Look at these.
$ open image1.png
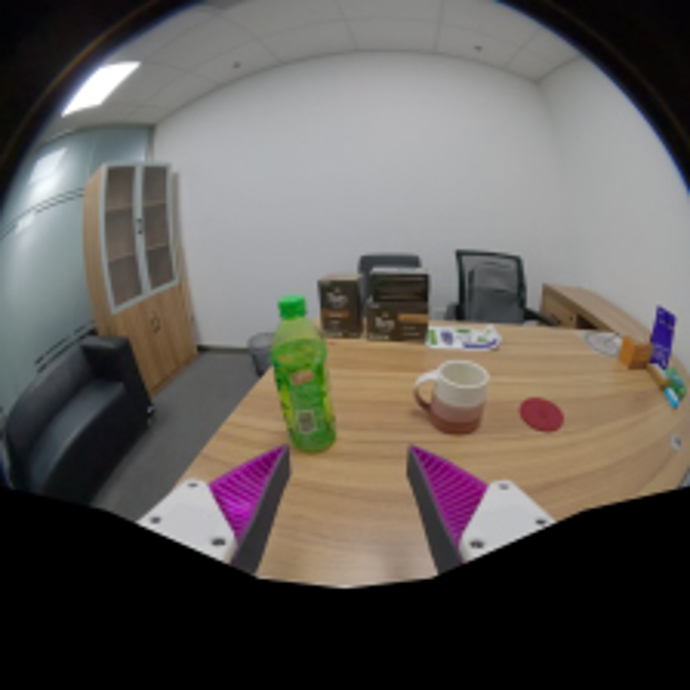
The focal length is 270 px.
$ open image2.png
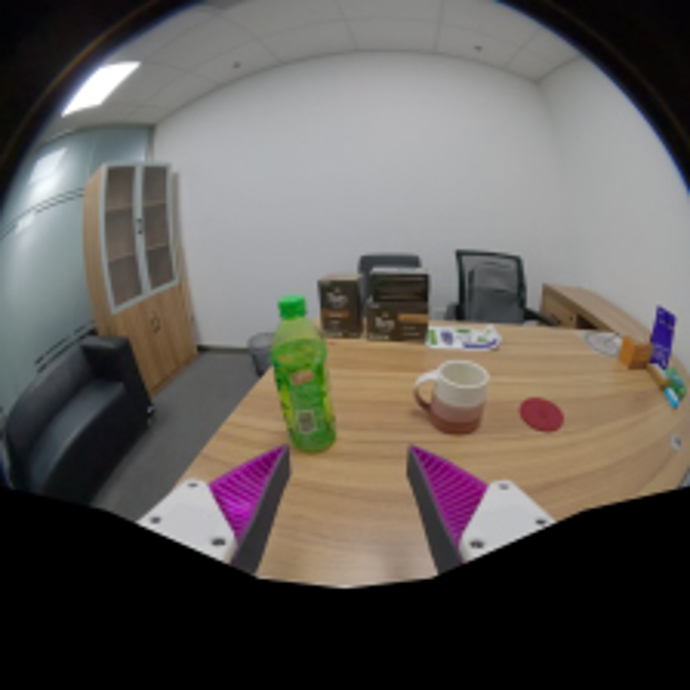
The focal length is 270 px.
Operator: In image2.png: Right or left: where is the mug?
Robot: right
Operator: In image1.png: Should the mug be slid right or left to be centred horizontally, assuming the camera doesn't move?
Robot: left
